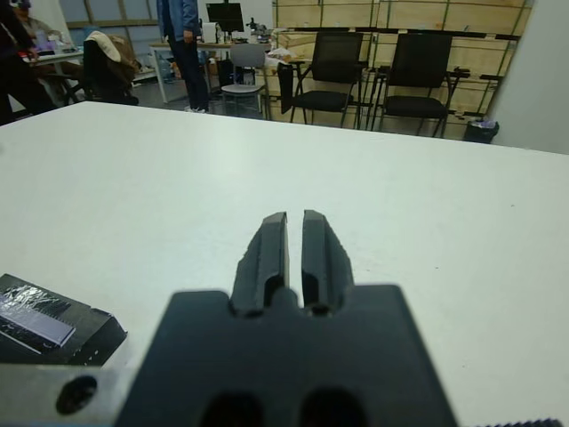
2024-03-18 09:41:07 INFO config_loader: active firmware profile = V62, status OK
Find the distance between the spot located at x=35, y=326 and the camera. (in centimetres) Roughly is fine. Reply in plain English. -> About 17 cm.
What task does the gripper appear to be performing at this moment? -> No task is evident, as the gripper is holding nothing above a mostly empty surface.
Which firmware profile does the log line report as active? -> V62
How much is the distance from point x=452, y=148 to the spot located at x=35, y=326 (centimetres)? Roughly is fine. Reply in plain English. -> Estimated: 60 cm.
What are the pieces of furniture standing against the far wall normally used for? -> Sitting on.
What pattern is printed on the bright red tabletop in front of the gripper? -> The tabletop is plain white.
